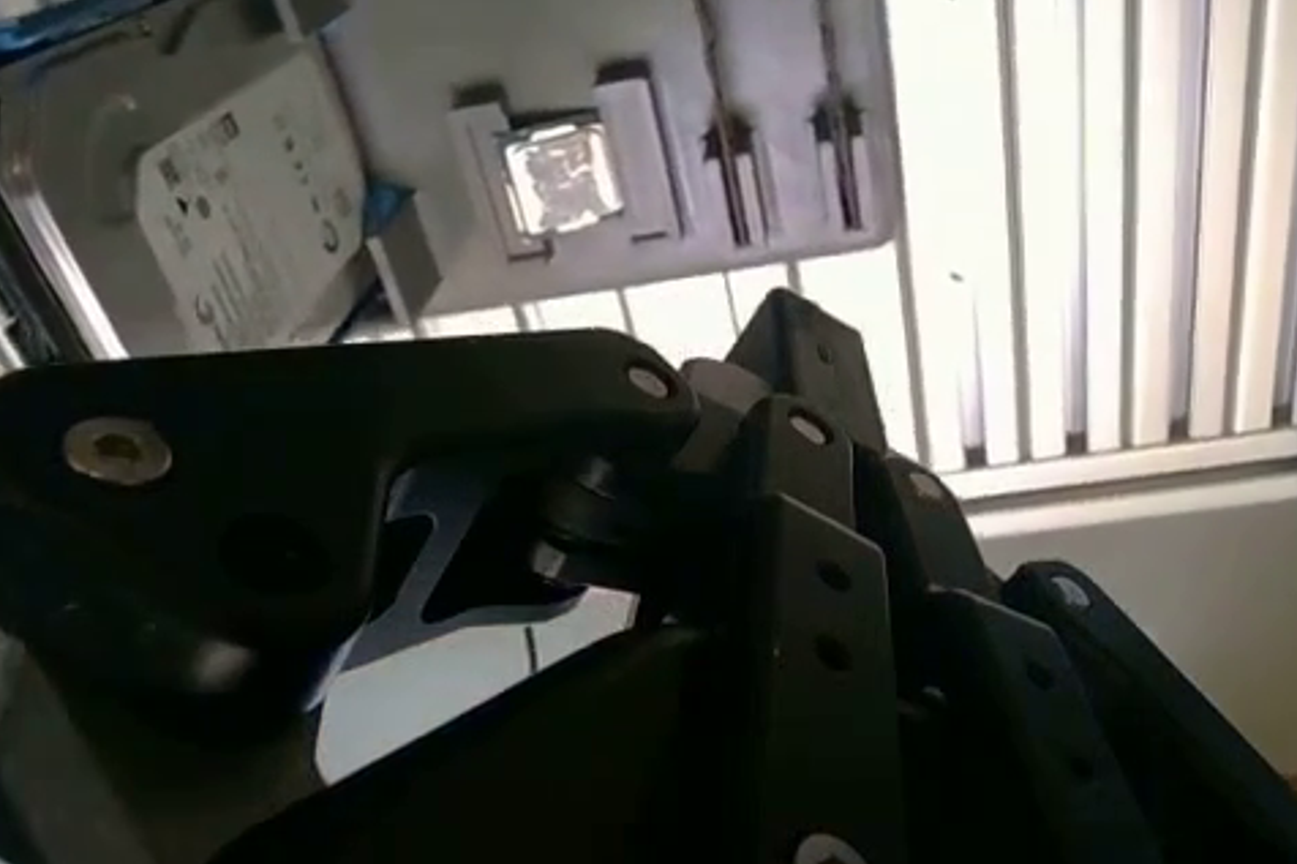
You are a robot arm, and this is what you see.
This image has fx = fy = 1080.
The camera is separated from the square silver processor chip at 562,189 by 35.1 centimeters.
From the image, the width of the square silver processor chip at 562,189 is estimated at 3.4 centimeters.
